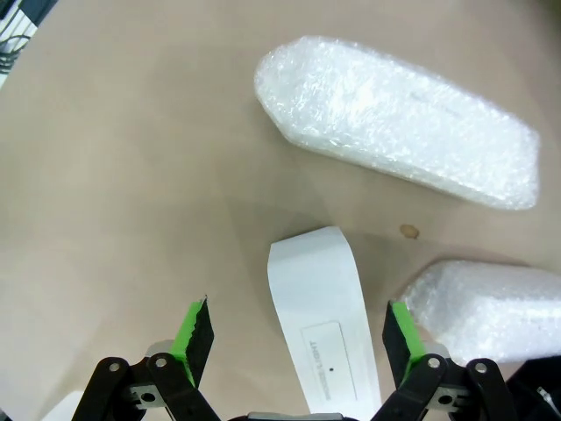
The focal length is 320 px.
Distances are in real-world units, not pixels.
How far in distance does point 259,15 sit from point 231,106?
7.1 centimetres

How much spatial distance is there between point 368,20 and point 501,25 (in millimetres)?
130

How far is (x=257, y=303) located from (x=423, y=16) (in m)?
0.259

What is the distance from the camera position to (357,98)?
13.4 cm

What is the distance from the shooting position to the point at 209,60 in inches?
7.92

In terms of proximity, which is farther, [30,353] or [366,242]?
[30,353]

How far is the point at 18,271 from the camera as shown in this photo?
23.3 centimetres

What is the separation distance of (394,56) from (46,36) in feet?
0.953

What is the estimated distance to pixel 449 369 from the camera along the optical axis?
0.287 ft

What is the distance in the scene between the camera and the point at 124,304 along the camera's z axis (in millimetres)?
238

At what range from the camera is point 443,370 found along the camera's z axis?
85 millimetres

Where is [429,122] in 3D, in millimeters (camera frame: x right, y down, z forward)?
(71, -45, 136)

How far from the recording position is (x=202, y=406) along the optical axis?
2.92 inches

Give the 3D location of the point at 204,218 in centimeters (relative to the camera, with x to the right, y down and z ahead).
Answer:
(-5.4, 0.1, 22.3)

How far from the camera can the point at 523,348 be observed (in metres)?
0.165

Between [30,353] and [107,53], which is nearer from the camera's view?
[107,53]

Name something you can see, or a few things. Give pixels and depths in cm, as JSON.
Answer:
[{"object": "unwrapped clock", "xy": [319, 324], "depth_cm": 16.3}]

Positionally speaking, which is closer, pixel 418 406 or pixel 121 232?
pixel 418 406
